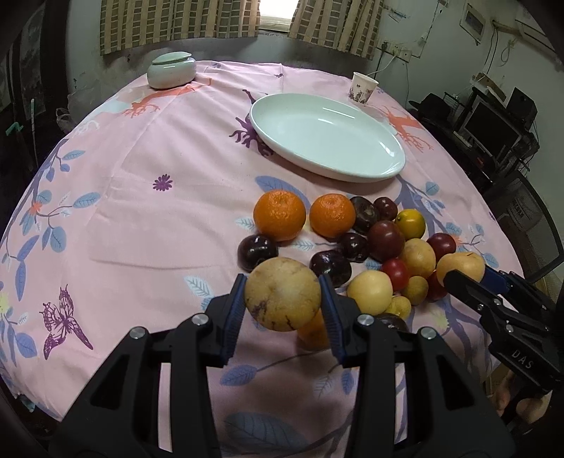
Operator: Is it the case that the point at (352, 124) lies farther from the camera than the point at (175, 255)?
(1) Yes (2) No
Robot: 1
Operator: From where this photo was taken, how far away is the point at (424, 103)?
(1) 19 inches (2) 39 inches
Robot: 2
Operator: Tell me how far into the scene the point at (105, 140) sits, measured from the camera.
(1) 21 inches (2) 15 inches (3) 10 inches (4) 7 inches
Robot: 3
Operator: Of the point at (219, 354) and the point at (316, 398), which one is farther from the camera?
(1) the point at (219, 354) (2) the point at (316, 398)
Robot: 2
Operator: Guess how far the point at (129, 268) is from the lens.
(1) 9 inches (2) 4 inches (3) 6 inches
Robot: 3
